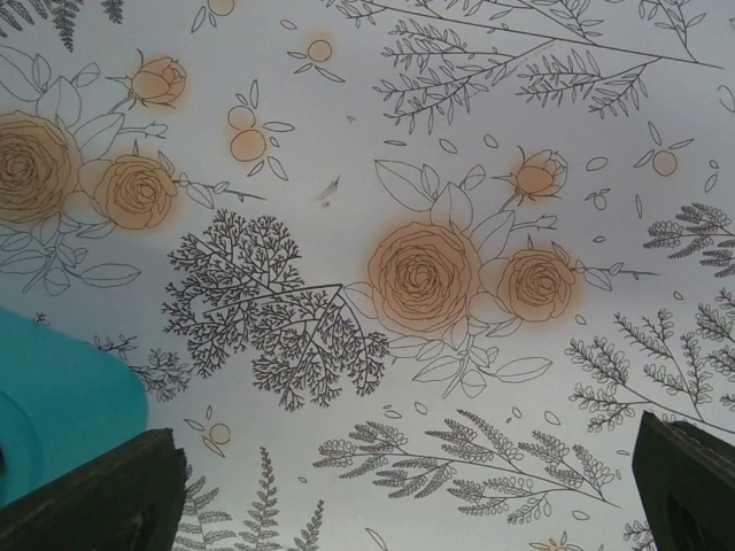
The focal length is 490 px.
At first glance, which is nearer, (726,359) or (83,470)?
(83,470)

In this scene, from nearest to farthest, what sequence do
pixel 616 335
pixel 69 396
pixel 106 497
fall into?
pixel 106 497 → pixel 69 396 → pixel 616 335

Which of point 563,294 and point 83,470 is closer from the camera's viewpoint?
point 83,470

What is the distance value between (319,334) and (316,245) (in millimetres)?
32

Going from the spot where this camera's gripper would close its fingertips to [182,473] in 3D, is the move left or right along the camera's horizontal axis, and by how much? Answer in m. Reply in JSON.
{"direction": "left", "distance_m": 0.047}

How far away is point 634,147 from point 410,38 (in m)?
0.090

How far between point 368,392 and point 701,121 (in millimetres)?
157

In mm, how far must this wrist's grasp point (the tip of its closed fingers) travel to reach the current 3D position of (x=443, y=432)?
84

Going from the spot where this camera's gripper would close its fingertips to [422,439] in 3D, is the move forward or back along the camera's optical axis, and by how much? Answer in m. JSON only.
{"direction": "forward", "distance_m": 0.080}

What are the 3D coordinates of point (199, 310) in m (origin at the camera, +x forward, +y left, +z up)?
(0.179, 0.059, -0.012)

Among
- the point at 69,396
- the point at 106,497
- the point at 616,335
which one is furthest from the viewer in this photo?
the point at 616,335

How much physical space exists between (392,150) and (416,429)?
0.328 ft

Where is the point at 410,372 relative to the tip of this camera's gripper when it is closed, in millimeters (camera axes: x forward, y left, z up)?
(81, -5, 0)

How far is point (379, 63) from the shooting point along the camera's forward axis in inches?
6.97

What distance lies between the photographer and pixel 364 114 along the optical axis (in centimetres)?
17.7

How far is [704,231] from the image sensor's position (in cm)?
17.0

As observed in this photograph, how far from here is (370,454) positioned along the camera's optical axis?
0.175 m

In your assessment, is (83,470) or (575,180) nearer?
(83,470)

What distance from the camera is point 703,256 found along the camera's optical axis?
0.558ft

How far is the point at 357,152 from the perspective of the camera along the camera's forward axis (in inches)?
6.97

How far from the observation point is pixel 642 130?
17.2 centimetres

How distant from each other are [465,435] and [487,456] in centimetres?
1.1

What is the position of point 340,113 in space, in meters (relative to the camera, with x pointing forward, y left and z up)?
(0.178, 0.009, 0.058)

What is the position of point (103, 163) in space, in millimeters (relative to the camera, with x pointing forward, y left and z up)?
(182, 92, 39)

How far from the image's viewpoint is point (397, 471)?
175 mm

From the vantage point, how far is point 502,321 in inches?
6.83

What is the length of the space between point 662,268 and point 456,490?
110 millimetres
